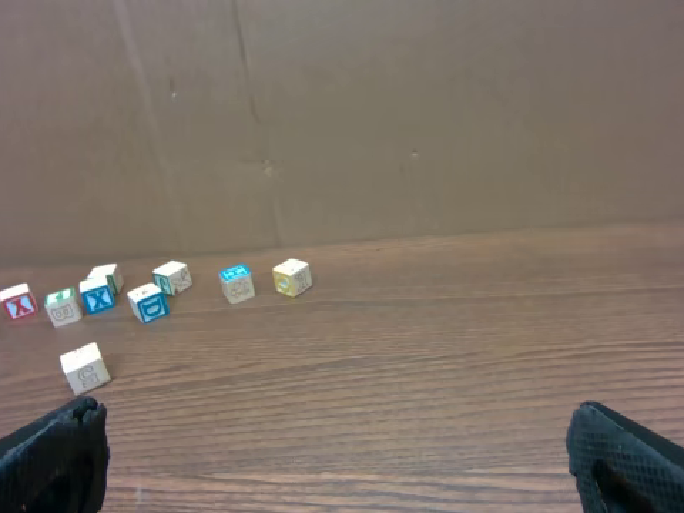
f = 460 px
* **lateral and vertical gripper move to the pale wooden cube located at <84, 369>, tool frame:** left: 231 mm, down: 187 mm
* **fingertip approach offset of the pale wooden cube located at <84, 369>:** 250 mm
